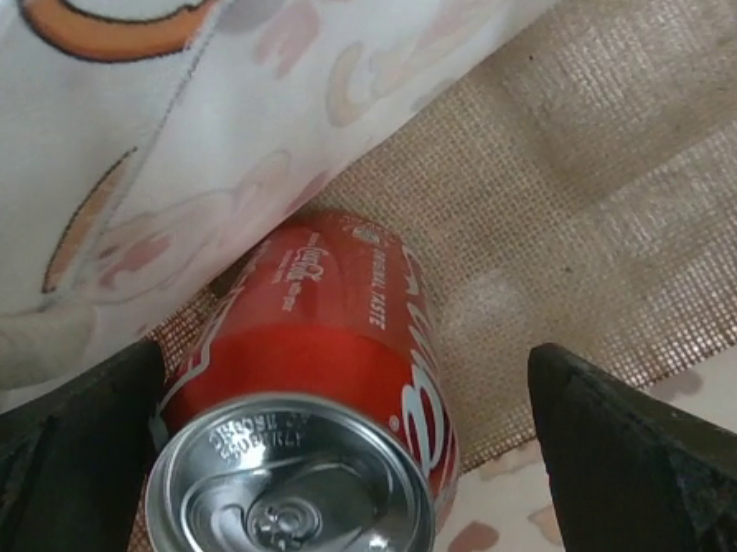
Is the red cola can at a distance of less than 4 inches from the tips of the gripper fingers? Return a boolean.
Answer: True
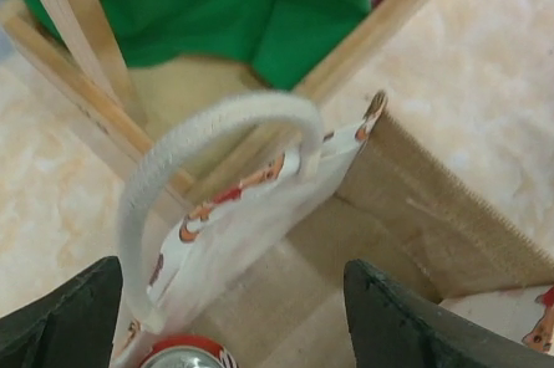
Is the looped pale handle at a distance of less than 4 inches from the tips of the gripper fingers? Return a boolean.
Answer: True
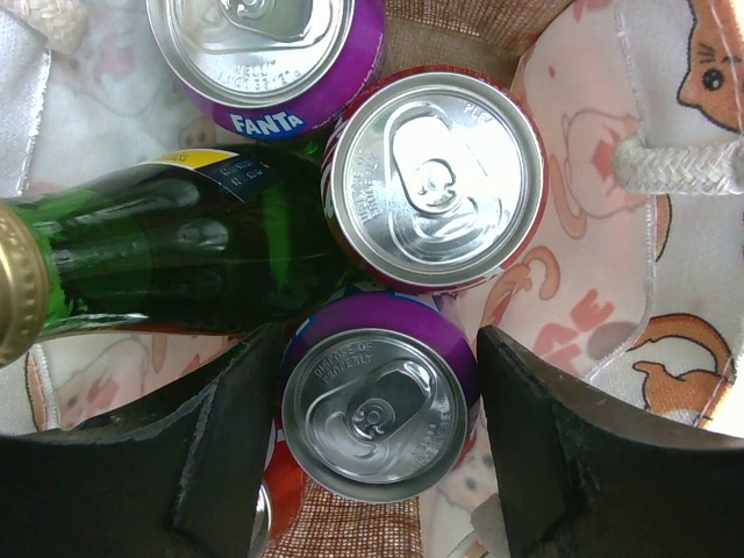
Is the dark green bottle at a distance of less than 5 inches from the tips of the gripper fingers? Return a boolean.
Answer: True
